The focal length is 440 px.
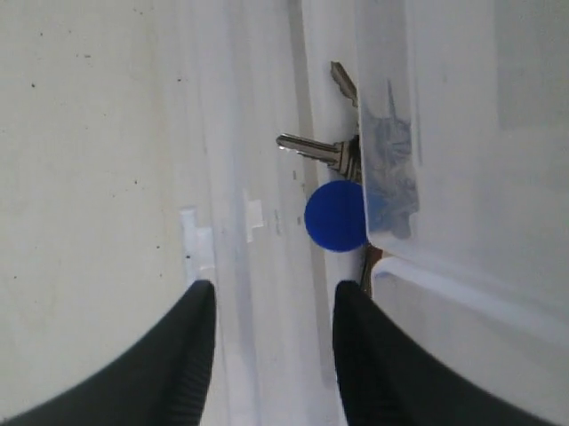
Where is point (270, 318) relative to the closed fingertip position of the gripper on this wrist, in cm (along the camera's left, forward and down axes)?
(0.7, 15.3, 4.6)

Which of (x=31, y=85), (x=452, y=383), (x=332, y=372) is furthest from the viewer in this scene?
(x=332, y=372)

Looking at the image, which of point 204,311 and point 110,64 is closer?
point 204,311

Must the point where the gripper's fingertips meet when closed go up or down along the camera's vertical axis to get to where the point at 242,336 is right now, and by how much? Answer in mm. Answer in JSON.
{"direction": "down", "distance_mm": 56}

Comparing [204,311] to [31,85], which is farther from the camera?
[31,85]

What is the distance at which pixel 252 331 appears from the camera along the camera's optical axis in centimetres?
27.0

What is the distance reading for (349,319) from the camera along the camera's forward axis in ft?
0.35

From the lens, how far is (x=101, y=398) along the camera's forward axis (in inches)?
2.58

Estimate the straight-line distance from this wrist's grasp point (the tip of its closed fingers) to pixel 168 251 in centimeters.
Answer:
14.2

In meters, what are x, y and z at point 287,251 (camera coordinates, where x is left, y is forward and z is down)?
(-0.003, 0.273, 0.036)

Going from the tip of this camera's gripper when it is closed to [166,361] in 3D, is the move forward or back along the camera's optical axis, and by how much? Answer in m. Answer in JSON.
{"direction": "back", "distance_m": 0.043}

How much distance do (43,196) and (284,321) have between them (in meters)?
0.16

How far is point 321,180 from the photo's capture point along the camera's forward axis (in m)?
0.28

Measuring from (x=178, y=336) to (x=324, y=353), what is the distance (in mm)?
224

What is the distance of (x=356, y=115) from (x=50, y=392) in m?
0.23

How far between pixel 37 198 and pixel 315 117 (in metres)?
0.16

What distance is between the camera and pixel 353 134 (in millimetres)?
284

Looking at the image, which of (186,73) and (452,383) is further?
(186,73)

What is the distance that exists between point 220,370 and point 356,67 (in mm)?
206

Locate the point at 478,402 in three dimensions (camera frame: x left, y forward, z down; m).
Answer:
(-0.030, 0.068, 0.032)

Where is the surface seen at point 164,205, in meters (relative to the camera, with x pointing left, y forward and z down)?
(0.066, 0.244, 0.007)

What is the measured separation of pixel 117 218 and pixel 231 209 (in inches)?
2.46

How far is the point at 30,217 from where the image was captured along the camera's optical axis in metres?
0.22

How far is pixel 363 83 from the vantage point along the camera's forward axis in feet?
0.92

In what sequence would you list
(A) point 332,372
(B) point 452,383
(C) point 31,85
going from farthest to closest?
(A) point 332,372
(C) point 31,85
(B) point 452,383

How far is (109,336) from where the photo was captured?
24.0 cm

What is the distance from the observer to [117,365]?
7.6cm
